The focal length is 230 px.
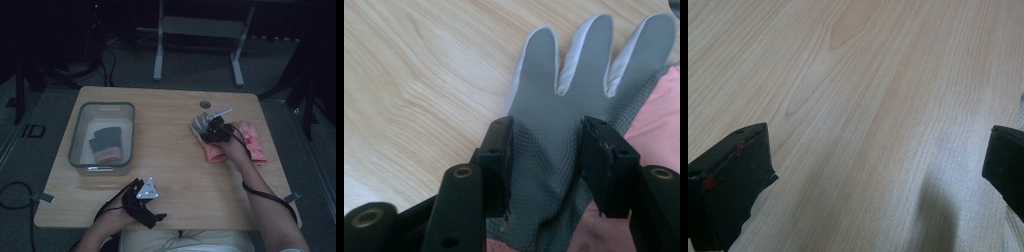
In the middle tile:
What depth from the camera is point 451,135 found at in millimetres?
139

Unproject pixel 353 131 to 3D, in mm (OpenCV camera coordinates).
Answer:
(-93, 3, 139)

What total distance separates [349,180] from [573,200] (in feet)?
0.393

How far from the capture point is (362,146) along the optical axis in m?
0.136

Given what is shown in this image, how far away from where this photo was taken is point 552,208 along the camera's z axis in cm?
9.3

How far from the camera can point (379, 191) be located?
0.418 feet

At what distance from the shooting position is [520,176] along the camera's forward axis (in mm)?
95

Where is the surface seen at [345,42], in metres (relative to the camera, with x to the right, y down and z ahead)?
(-0.113, -0.057, 0.161)

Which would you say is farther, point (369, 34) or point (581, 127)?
point (369, 34)

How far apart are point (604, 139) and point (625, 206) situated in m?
0.024

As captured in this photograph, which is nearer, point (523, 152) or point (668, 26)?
point (523, 152)

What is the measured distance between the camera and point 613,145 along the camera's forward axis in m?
0.075

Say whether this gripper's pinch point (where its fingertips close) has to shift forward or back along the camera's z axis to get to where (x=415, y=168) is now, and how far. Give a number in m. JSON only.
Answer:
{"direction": "forward", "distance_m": 0.020}

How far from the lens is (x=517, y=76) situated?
12.7cm

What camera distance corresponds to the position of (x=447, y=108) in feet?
0.476

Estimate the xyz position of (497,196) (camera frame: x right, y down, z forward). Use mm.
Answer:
(-5, 23, 76)

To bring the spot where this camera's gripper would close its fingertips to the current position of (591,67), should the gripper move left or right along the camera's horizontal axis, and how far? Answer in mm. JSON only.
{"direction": "right", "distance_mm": 30}

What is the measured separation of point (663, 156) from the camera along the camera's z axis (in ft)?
0.323

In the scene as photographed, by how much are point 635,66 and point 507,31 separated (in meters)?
0.092

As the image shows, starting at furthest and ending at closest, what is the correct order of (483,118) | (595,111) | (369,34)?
(369,34) → (483,118) → (595,111)

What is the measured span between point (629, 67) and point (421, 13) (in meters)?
0.150

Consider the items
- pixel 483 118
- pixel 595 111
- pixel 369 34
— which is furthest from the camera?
pixel 369 34

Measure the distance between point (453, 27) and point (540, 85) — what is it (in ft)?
0.289

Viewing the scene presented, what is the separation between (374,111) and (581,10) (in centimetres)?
16.4

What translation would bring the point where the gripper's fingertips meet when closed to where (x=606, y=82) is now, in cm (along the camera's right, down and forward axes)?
(4.0, -3.2, 1.8)

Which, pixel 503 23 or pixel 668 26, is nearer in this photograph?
pixel 668 26

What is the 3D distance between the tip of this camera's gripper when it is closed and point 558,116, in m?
0.013
